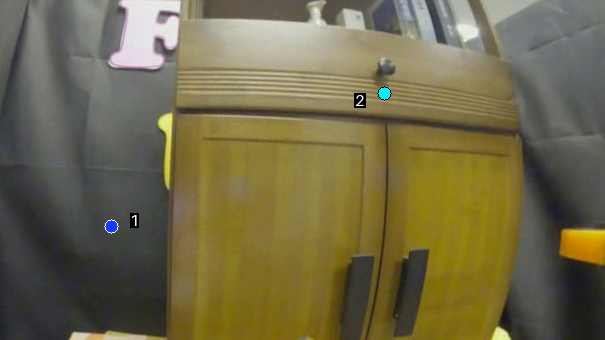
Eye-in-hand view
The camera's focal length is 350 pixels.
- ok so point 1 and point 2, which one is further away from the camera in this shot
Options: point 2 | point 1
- point 1
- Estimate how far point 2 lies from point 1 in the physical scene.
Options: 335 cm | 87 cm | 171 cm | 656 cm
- 87 cm
